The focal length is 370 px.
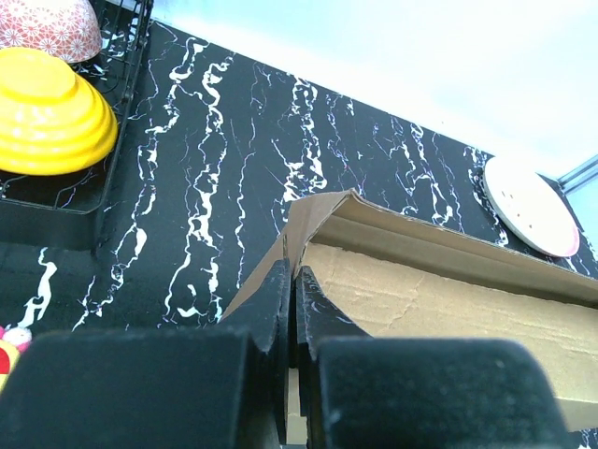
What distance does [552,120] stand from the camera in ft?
2.215

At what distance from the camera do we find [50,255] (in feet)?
0.936

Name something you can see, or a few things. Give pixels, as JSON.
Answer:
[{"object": "box", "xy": [448, 290]}]

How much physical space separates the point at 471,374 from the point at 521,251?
2.069 feet

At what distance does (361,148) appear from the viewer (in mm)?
530

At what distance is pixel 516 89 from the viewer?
617 mm

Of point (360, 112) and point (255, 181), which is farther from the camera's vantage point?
point (360, 112)

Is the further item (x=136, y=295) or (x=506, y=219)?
(x=506, y=219)

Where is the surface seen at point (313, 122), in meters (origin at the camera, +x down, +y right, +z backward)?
(-0.150, 0.019, -0.515)

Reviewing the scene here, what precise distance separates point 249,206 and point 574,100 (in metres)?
0.630

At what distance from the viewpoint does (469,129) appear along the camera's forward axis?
0.684m

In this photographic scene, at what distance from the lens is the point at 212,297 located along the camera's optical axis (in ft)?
1.054

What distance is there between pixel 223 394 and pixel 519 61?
70.9cm

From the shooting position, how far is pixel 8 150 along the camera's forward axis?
269 millimetres

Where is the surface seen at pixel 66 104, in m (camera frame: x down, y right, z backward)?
(-0.098, -0.185, -0.285)

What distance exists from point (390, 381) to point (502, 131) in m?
0.796

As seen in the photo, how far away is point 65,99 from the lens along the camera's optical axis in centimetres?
28.5

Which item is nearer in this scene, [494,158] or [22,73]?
[22,73]
